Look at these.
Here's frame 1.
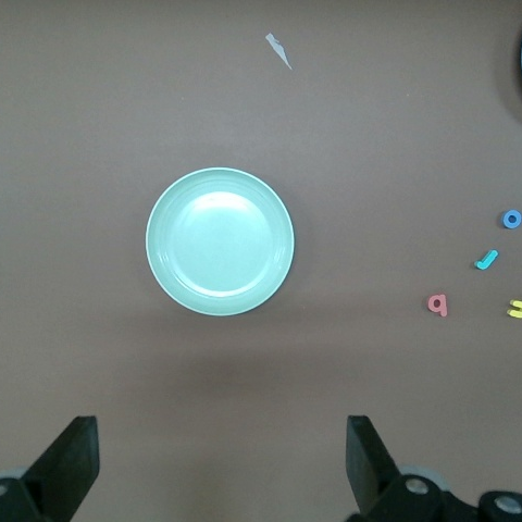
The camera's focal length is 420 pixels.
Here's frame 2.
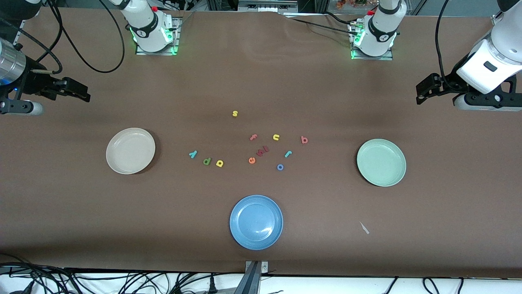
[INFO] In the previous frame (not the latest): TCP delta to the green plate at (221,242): Left 3.0 centimetres; up 5.8 centimetres; forward 42.6 centimetres
